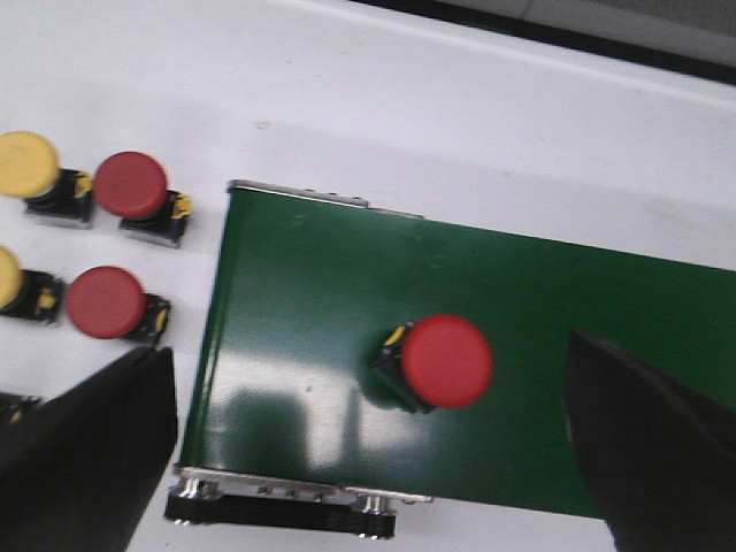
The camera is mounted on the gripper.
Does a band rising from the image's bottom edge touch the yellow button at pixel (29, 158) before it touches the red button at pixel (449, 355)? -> no
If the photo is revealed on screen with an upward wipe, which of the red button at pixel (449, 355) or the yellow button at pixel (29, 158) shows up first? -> the red button
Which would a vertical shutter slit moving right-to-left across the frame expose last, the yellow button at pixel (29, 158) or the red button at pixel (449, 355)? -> the yellow button
